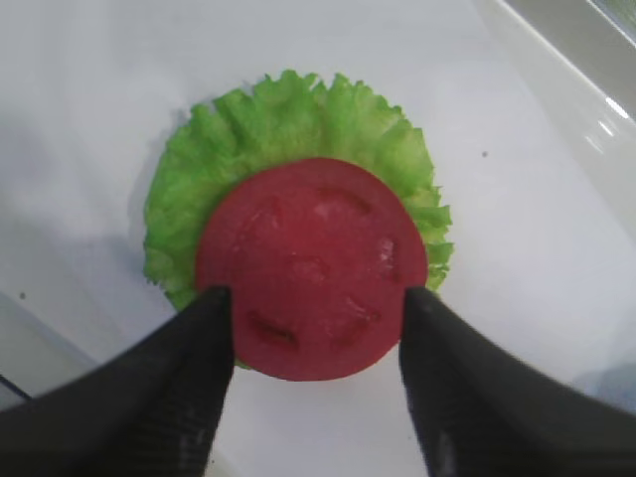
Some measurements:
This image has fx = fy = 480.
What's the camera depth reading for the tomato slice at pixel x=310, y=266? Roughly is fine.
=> 17 cm
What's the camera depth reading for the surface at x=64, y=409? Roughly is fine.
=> 6 cm
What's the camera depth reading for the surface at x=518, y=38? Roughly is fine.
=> 21 cm
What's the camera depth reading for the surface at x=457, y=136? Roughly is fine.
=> 21 cm
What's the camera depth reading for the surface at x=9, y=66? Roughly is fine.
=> 19 cm
